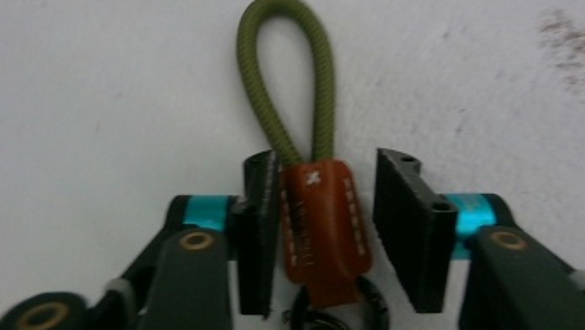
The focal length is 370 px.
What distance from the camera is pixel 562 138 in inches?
4.22

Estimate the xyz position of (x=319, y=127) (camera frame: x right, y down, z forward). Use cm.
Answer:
(0.9, -1.2, 11.7)

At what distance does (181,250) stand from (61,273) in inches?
3.39

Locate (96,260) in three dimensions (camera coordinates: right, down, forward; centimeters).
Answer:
(-6.5, 3.2, 12.1)

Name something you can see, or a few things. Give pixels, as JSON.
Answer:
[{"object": "dark ring", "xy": [339, 319]}]

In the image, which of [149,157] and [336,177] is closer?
[336,177]

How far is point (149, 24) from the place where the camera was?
141mm

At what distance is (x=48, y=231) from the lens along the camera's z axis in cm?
12.6

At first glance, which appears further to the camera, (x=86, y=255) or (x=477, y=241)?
(x=86, y=255)

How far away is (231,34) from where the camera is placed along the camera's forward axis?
13.4 cm

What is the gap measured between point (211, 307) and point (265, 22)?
109 mm

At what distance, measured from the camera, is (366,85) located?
121 mm

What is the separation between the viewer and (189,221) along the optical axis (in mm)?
75

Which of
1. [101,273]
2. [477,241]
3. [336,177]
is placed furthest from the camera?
[101,273]

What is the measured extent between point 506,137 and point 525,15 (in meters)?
0.043

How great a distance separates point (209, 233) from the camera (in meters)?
0.068

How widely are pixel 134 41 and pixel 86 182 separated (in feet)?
0.185

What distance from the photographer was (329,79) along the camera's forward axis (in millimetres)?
121
